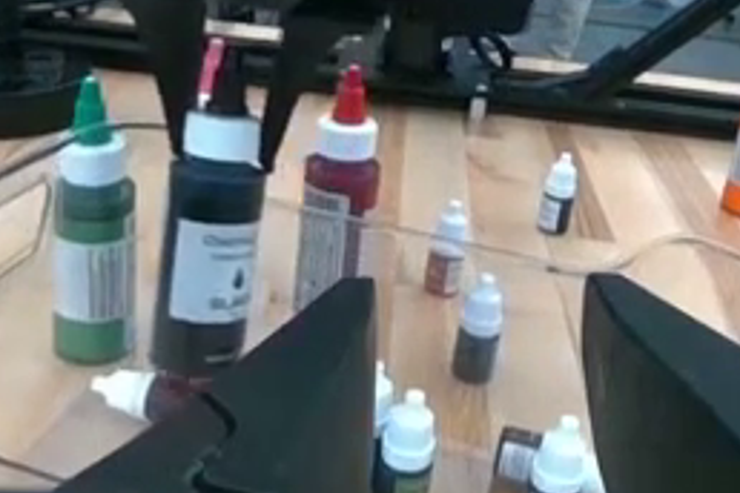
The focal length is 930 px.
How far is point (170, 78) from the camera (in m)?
0.322
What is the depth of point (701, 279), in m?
0.539
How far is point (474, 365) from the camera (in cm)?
41.4
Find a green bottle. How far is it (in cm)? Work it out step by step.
Pixel: (87, 222)
Edge pixels: (93, 75), (93, 365)
Span in the image = 365 - 75 = 290 px
Actual span ≈ 12.3 cm
Depth = focal length · actual span / span in the image = 930 · 12.3 / 290 = 39.4 cm
